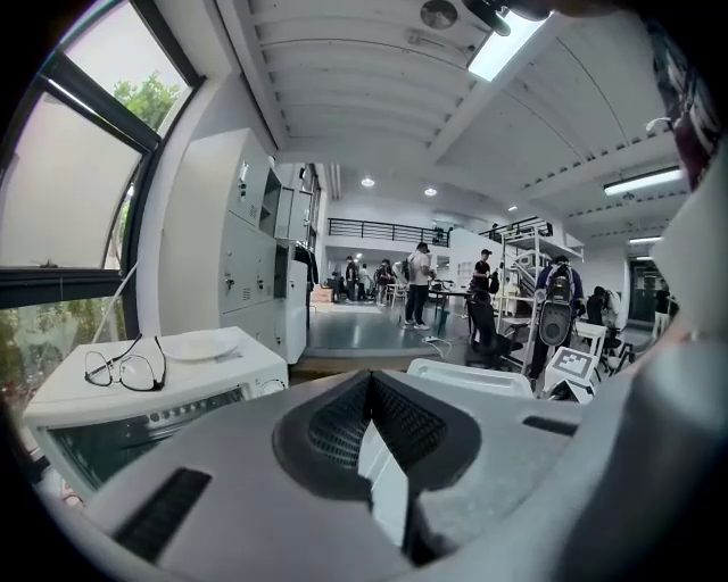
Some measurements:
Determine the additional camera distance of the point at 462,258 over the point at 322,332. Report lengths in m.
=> roughly 3.15 metres
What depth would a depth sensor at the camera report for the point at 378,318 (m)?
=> roughly 3.64 metres
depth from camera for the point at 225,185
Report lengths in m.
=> roughly 0.55 metres
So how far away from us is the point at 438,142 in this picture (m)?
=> roughly 1.56 metres
